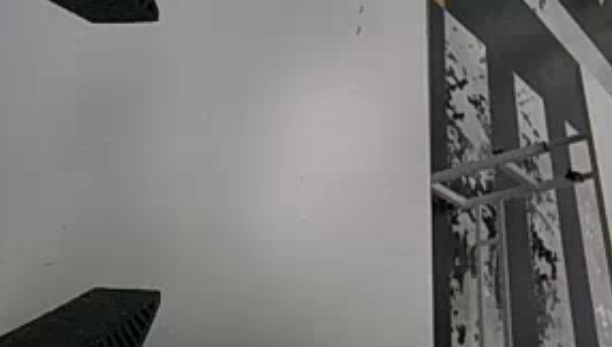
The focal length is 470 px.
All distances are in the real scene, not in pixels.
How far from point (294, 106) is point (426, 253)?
234 millimetres

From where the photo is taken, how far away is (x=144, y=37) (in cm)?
37.5

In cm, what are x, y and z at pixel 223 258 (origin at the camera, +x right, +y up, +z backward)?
(-6.4, -6.6, -37.1)

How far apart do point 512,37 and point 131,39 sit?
3.068 m

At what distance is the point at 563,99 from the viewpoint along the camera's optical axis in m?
3.283

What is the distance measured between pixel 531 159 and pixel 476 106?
61.0cm

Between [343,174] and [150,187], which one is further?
[343,174]

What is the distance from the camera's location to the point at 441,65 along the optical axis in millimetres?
2219

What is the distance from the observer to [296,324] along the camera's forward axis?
1.311ft

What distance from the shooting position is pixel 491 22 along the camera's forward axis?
2762 millimetres

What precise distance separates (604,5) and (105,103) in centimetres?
636.9

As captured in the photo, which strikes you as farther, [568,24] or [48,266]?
[568,24]

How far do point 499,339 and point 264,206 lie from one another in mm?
1883

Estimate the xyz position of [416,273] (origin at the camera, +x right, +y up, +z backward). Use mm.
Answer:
(123, -111, -517)

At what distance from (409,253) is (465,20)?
2.348 metres

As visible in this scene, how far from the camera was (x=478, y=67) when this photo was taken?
2.477 metres

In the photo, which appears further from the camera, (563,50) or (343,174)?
(563,50)

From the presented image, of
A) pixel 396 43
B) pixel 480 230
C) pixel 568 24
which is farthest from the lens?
pixel 568 24

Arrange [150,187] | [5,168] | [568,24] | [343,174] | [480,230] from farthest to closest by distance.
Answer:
[568,24] → [480,230] → [343,174] → [150,187] → [5,168]

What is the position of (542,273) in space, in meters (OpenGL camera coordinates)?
(1.224, -0.516, -2.362)

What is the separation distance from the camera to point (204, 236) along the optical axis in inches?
14.37

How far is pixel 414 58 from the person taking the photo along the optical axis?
633 mm

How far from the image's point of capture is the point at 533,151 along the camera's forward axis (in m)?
1.426
